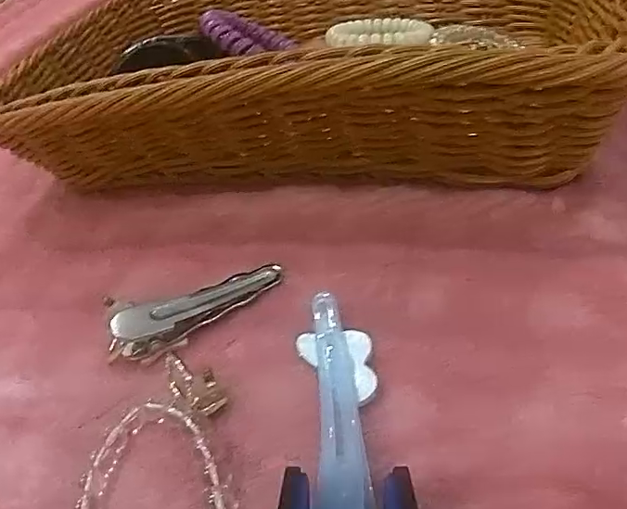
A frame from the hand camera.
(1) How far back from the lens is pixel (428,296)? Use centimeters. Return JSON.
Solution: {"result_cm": 16.2}
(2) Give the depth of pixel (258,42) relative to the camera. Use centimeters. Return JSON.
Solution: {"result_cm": 23.5}
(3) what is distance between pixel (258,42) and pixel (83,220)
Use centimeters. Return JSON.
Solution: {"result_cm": 10.8}
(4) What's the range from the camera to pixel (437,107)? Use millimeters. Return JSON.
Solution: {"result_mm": 161}
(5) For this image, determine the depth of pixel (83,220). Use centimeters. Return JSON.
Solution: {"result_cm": 24.2}
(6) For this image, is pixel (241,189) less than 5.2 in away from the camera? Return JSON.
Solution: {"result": false}
